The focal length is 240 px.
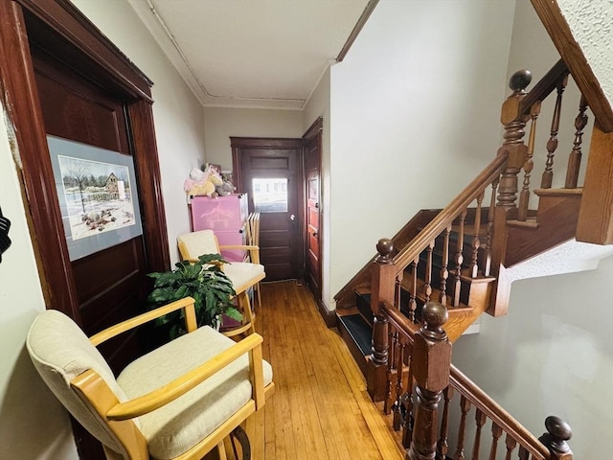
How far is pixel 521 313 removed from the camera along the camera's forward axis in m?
2.25

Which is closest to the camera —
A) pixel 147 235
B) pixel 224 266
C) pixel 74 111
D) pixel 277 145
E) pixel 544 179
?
pixel 74 111

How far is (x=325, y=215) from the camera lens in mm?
2521

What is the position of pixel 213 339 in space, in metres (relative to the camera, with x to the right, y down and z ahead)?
(-0.46, 0.54, 1.19)

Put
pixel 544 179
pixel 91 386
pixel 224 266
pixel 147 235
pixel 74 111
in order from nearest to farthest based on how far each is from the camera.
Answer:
pixel 91 386 < pixel 74 111 < pixel 544 179 < pixel 147 235 < pixel 224 266

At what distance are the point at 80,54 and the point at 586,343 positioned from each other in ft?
11.6

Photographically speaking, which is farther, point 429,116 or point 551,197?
point 429,116

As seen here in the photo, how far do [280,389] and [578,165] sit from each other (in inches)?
87.5

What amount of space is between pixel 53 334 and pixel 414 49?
10.0 feet

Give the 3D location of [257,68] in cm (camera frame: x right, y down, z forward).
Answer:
(-47, -152, 228)

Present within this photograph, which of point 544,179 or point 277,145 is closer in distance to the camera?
point 544,179

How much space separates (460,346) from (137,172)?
11.9 ft

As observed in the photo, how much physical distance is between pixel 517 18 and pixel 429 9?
3.32ft

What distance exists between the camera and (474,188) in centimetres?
150

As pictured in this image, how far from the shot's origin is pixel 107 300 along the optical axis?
1.31 meters

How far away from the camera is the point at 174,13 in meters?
1.52

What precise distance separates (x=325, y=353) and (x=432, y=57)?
293 cm

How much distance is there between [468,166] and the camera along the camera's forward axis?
2.54 metres

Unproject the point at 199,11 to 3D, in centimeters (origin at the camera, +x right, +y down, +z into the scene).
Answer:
(-67, -137, 151)

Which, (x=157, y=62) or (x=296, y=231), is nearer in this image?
(x=157, y=62)

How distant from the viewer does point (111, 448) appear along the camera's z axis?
75 cm

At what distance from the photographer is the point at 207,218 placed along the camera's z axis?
7.80 ft

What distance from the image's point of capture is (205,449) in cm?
83
